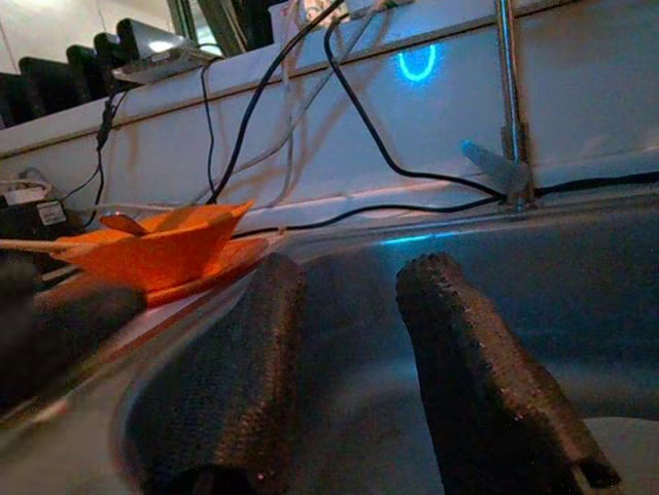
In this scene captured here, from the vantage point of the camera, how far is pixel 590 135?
1.462ft

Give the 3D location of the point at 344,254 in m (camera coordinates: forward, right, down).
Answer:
(0.446, 0.018, 0.014)

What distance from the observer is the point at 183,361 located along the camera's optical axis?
268 millimetres

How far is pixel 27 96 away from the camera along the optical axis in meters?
0.716

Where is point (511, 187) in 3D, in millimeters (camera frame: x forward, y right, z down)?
(397, 176, -51)

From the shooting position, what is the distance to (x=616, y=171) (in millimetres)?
439

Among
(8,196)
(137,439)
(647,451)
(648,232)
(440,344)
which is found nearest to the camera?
(440,344)

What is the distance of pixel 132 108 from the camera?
58.8 centimetres

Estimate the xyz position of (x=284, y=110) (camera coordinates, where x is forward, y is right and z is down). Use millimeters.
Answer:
(523, -54, -164)

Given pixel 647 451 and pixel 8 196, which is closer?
pixel 647 451

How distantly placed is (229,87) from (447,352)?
0.522 meters

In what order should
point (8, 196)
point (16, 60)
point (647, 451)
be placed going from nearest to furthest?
1. point (647, 451)
2. point (8, 196)
3. point (16, 60)

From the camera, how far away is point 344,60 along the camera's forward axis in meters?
0.479

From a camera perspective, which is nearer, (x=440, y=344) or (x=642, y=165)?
(x=440, y=344)

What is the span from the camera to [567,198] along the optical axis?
43.0cm

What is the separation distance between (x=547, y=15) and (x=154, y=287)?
46.8cm

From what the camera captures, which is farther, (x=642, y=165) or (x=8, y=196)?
(x=8, y=196)

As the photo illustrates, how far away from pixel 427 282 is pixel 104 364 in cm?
23.6

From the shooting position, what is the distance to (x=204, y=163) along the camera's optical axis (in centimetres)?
57.9

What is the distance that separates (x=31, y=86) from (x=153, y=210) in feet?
1.071

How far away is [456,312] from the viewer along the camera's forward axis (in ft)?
0.248

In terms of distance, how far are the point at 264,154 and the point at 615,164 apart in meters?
0.410

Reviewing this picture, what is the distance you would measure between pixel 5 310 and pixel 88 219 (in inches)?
22.71
